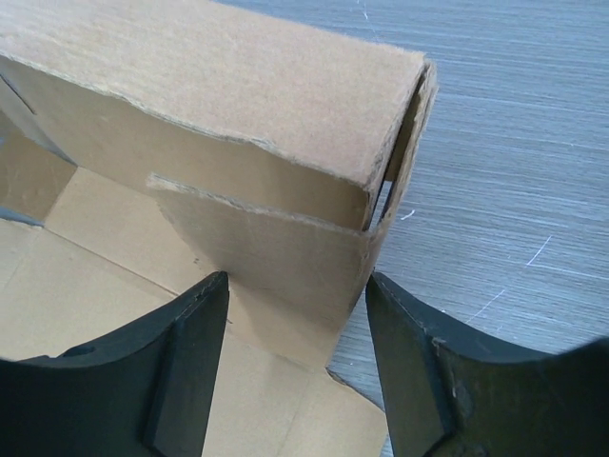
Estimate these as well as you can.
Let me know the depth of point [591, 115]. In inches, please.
11.1 inches.
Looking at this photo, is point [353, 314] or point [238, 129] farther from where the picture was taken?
Point [353, 314].
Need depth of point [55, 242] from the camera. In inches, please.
11.9 inches.
